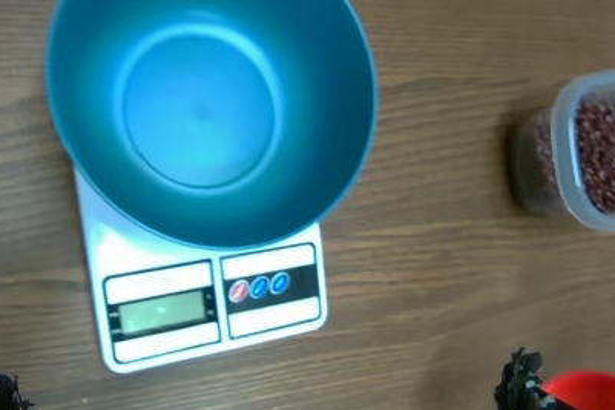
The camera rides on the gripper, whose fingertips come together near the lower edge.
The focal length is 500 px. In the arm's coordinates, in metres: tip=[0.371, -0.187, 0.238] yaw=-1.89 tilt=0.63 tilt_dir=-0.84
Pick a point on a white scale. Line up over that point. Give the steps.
White scale: pixel (190, 303)
Spot straight below the gripper: (139, 309)
Offset right in the image ~ 0.032 m
Offset up in the image ~ 0.003 m
Image right, in the arm's axes = (cos(yaw), sin(yaw)) = (cos(-1.89), sin(-1.89)) = (-0.314, -0.949)
Image up, in the arm's axes = (-sin(yaw), cos(yaw)) = (0.949, -0.314)
Move = offset right * image right + offset up * image up = 0.032 * (-0.314, -0.949) + 0.003 * (0.949, -0.314) = (-0.007, -0.031) m
Target = tip + move = (0.371, -0.187) + (-0.007, -0.031) = (0.364, -0.218) m
Length of the move = sqrt((-0.007)**2 + (-0.031)**2) = 0.032 m
Lined up to begin with (within 0.02 m)? 0.032 >= 0.02, so no
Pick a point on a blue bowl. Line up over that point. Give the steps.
Blue bowl: pixel (210, 72)
Spot straight below the gripper: (139, 309)
Offset right in the image ~ 0.036 m
Offset up in the image ~ 0.145 m
Image right, in the arm's axes = (cos(yaw), sin(yaw)) = (cos(-1.89), sin(-1.89)) = (-0.314, -0.949)
Image up, in the arm's axes = (-sin(yaw), cos(yaw)) = (0.949, -0.314)
Move = offset right * image right + offset up * image up = 0.036 * (-0.314, -0.949) + 0.145 * (0.949, -0.314) = (0.126, -0.080) m
Target = tip + move = (0.371, -0.187) + (0.126, -0.080) = (0.497, -0.267) m
Length of the move = sqrt(0.126**2 + (-0.080)**2) = 0.149 m
Lined up to begin with (within 0.02 m)? 0.149 >= 0.02, so no
